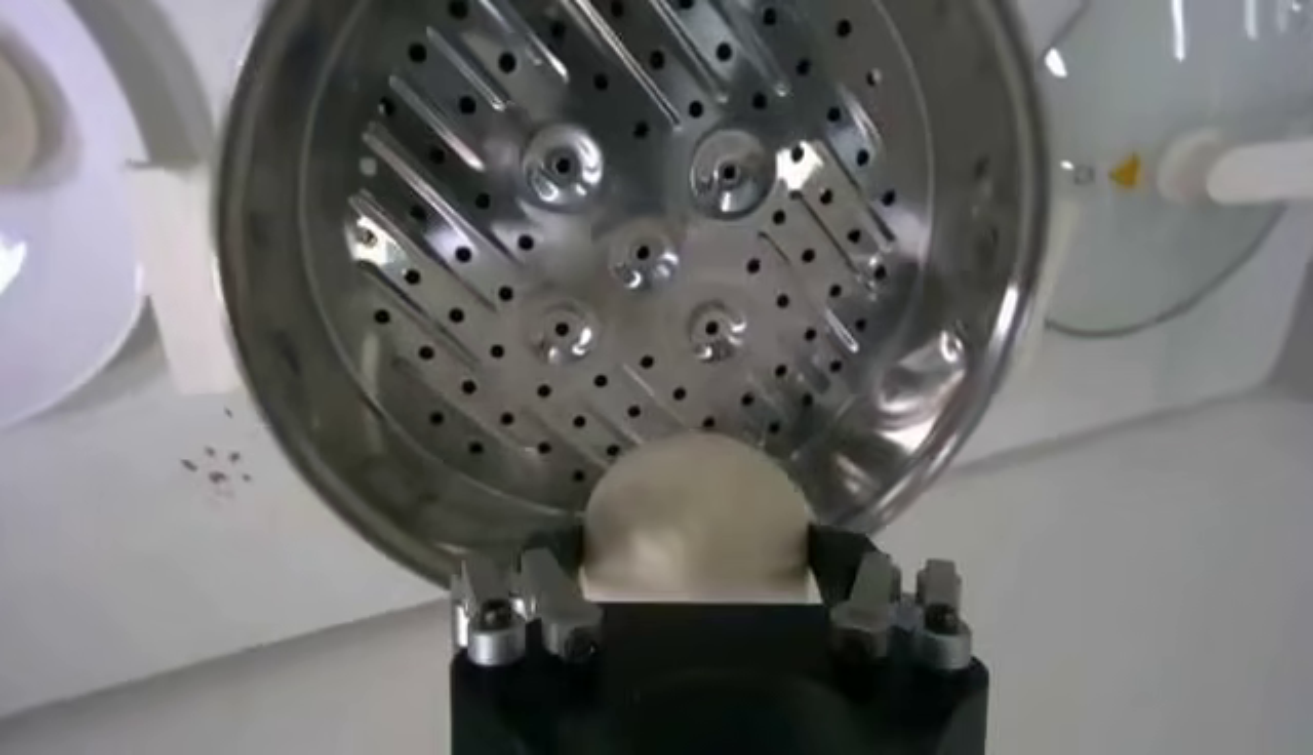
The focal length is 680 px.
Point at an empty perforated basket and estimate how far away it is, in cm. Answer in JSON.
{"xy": [823, 247], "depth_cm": 31.9}
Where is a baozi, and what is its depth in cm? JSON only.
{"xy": [692, 518], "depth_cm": 23.0}
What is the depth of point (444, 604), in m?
0.54
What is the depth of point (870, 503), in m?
0.31
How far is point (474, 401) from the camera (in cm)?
32.3
